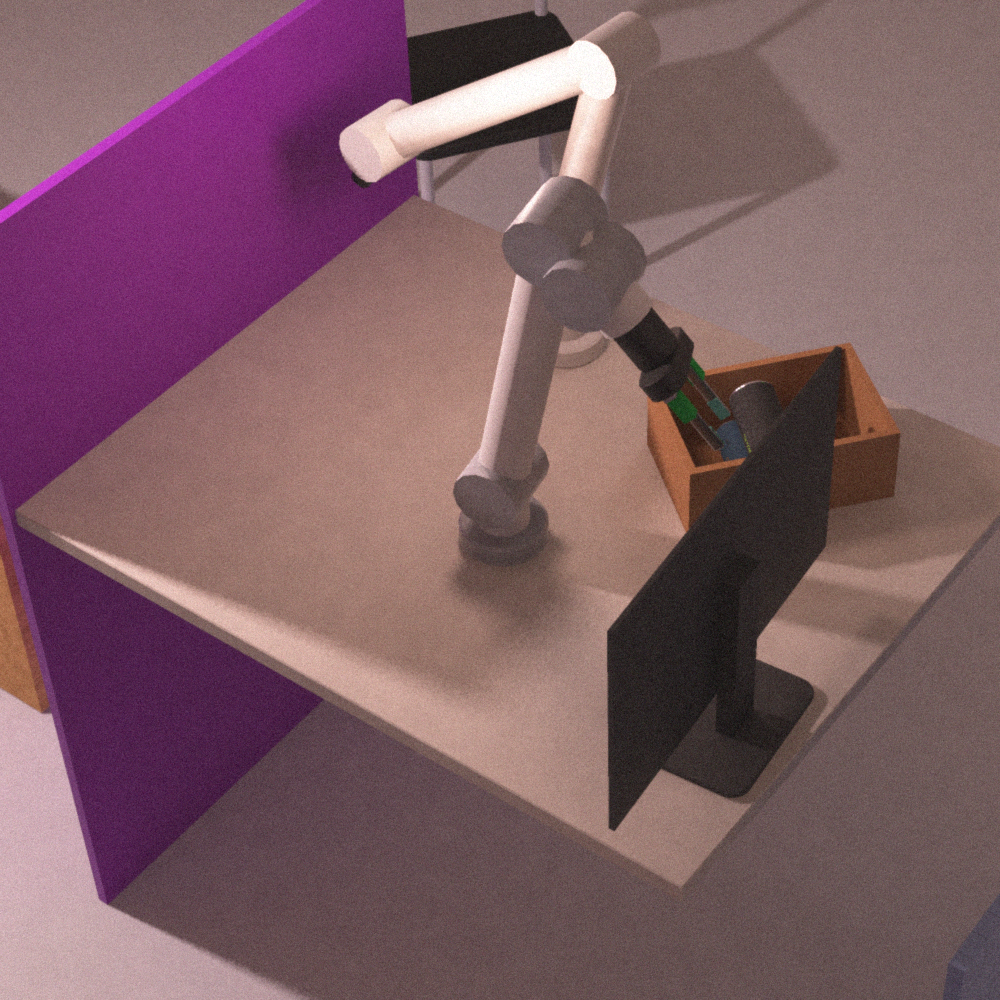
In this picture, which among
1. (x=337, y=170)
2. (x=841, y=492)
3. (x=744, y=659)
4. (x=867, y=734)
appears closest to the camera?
(x=744, y=659)

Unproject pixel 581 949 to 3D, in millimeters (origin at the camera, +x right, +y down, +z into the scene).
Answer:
(134, 736, 3869)

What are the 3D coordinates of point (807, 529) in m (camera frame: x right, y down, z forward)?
(0.394, 0.038, 3.029)

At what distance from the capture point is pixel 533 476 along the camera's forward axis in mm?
3177

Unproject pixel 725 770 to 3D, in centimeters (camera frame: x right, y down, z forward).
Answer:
(28.1, 33.7, 294.2)

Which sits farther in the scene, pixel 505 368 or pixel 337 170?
pixel 337 170

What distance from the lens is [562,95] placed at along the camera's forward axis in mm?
3164

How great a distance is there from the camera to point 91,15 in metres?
6.000

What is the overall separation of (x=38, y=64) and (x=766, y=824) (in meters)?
2.911

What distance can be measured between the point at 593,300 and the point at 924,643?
1.740 m

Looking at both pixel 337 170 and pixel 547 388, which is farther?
pixel 337 170

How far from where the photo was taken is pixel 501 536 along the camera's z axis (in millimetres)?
3222

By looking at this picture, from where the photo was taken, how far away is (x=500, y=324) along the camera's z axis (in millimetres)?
3607

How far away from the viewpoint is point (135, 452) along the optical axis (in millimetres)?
3427

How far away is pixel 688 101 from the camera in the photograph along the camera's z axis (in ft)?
18.444

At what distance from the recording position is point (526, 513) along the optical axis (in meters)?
3.218

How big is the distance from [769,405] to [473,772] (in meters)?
0.680

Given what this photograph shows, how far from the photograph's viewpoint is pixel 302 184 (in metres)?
3.594

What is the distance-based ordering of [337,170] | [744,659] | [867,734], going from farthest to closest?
[867,734] > [337,170] > [744,659]

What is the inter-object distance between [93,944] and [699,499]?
4.558 ft

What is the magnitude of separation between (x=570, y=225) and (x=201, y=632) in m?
1.321

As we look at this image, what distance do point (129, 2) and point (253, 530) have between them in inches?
121.92
